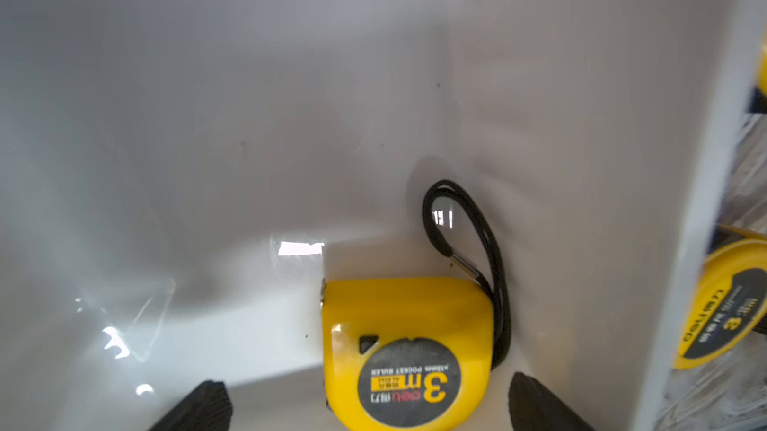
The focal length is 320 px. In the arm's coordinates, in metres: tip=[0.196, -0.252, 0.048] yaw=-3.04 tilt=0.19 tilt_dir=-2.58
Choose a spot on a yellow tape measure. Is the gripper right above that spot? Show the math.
Yellow tape measure: pixel (408, 356)
Where the gripper would land: (365, 372)
Gap right in the picture ≈ 0.013 m
Gap up in the picture ≈ 0.004 m
Picture right, in the arm's axes = (cos(yaw), sin(yaw)) = (cos(-3.04), sin(-3.04)) = (-0.995, -0.101)
Picture up, in the arm's axes = (-sin(yaw), cos(yaw)) = (0.101, -0.995)
Move = gap right · picture right + gap up · picture up = 0.013 · (-0.995, -0.101) + 0.004 · (0.101, -0.995) = (-0.013, -0.005) m
New position = tip + move = (0.196, -0.252) + (-0.013, -0.005) = (0.183, -0.257) m
Length of the move = √((-0.013)² + (-0.005)²) = 0.014 m
Lined up (within 0.02 m)? 0.014 < 0.02, so yes
